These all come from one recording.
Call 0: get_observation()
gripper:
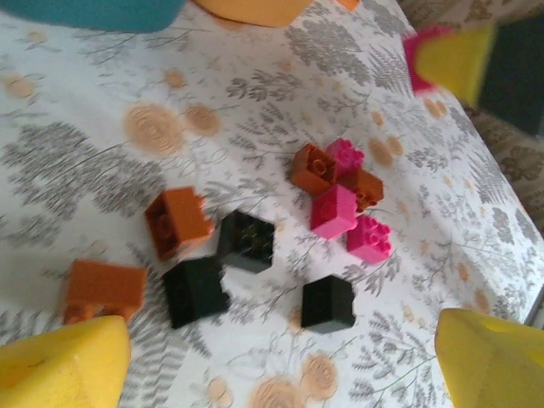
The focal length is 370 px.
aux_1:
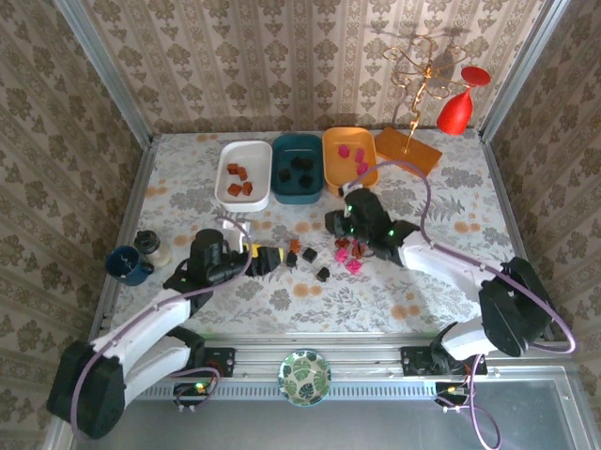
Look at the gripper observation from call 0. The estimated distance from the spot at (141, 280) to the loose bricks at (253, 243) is 0.078 m.
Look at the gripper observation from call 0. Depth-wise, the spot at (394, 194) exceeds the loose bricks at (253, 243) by 0.163 m.
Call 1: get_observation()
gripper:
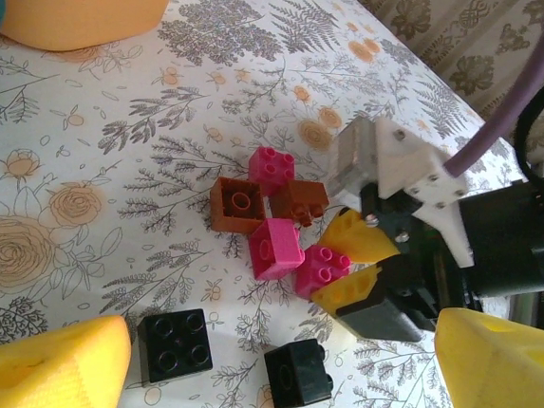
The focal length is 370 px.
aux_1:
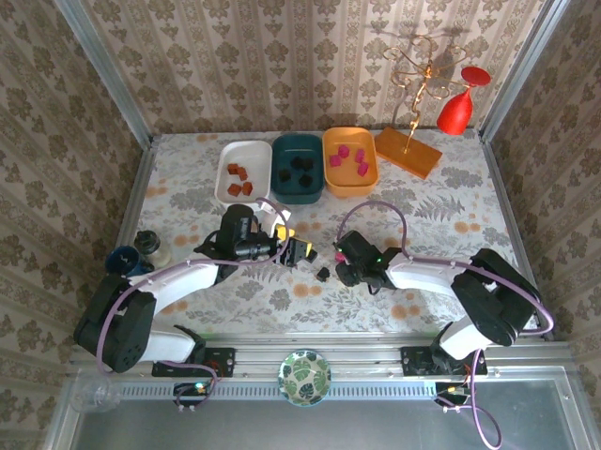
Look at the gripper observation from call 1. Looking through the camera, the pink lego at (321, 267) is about 0.245 m away.
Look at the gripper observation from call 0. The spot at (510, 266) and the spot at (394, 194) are 0.232 m apart.
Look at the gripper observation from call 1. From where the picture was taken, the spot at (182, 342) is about 0.188 m away.
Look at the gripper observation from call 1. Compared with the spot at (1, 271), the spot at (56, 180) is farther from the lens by 0.035 m.
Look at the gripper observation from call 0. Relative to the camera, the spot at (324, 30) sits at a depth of 0.460 m.
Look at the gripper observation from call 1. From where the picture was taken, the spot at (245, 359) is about 0.219 m away.
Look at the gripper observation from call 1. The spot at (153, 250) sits 0.226 m from the camera.
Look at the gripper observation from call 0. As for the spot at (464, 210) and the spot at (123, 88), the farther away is the spot at (464, 210).
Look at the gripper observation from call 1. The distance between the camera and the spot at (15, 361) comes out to 0.073 m.
